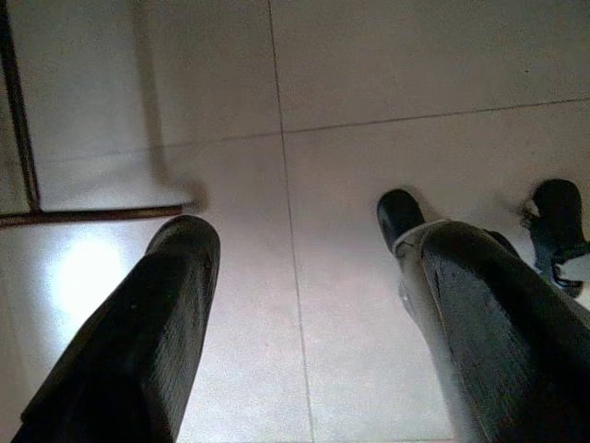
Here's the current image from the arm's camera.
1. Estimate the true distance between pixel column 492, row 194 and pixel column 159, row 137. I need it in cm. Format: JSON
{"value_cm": 54.1}
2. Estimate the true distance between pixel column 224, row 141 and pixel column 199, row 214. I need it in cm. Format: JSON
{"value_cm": 12.7}
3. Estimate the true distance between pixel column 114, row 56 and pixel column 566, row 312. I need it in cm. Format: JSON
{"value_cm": 69.9}
